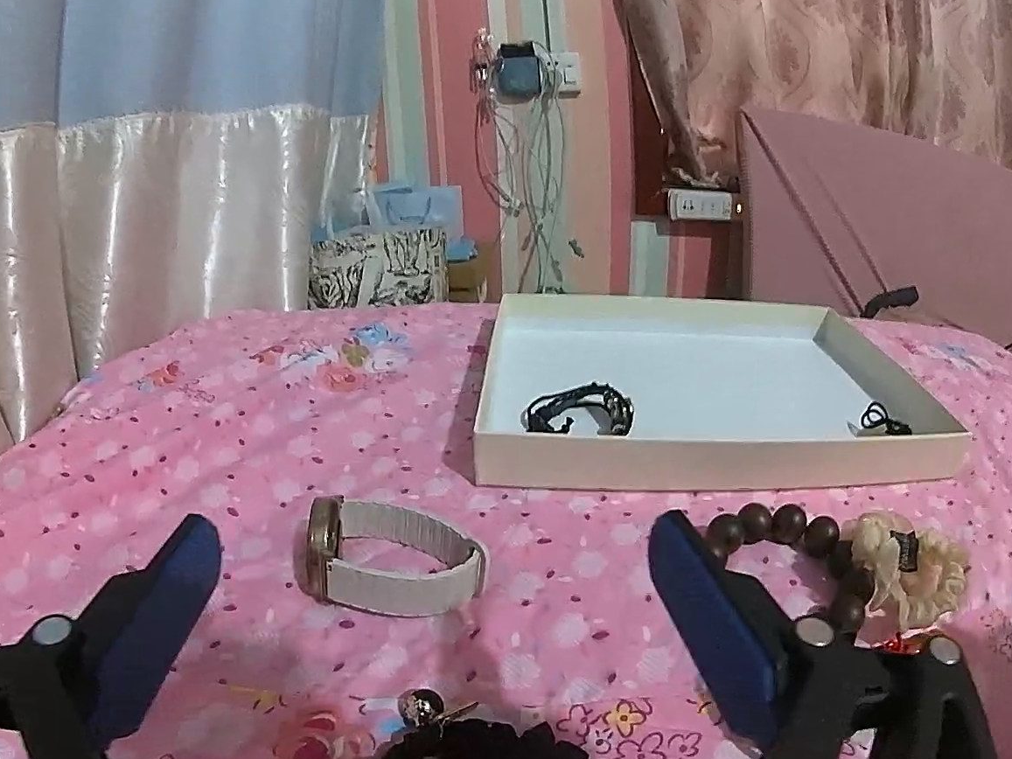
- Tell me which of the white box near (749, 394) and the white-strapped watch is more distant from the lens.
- the white box
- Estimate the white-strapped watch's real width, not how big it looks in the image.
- 7.2 cm
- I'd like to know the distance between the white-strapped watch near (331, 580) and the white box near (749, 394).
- 31.8 cm
